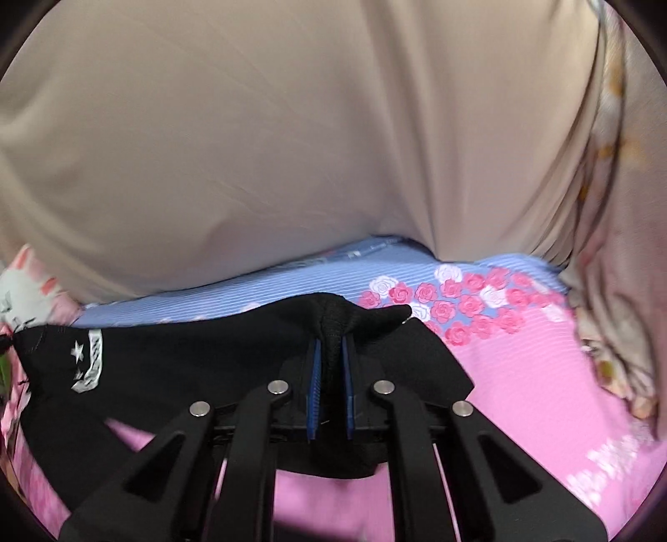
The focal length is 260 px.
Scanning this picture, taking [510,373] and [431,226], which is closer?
[510,373]

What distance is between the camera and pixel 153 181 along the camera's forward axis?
0.261m

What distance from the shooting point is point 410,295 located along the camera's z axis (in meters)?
0.323

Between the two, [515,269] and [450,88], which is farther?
[515,269]

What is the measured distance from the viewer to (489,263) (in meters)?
0.327

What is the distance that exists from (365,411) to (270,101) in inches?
11.38

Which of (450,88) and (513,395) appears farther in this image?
(450,88)

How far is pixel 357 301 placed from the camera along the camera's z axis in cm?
33.7

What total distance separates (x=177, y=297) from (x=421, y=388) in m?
0.480

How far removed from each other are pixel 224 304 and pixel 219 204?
0.173m

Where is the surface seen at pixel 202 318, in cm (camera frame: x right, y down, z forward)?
(-21.7, 7.9, 38.6)

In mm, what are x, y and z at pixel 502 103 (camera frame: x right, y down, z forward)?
(203, -199, 202)

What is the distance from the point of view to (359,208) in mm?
356

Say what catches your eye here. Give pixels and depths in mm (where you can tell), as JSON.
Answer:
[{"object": "patterned drape", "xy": [617, 250]}, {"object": "white cartoon-face pillow", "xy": [25, 279]}, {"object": "black pants", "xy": [175, 367]}, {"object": "beige curtain", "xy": [292, 146], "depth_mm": 272}]

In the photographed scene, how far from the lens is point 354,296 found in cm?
34.6

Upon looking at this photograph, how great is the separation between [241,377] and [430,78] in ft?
1.160

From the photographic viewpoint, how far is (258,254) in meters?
0.405

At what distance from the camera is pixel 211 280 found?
0.443 metres
